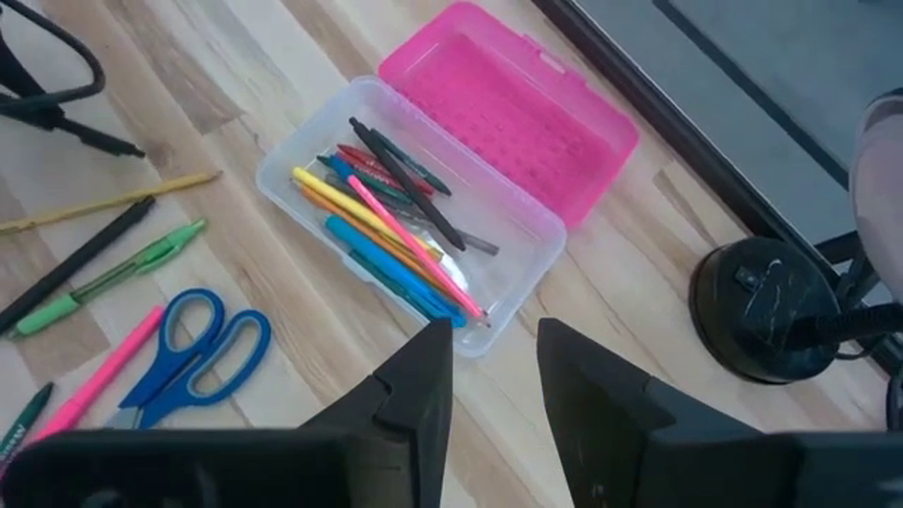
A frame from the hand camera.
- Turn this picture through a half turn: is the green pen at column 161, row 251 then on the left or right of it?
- Right.
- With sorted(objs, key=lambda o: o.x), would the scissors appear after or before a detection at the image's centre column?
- Before.
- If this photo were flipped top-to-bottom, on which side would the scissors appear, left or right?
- Left.
